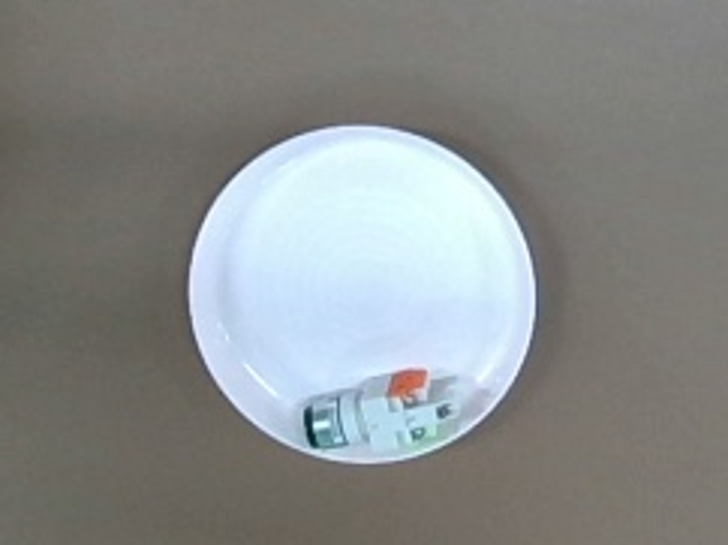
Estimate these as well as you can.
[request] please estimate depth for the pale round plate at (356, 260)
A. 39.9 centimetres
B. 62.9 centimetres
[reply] B. 62.9 centimetres
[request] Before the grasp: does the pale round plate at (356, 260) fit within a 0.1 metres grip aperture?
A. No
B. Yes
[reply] A. No
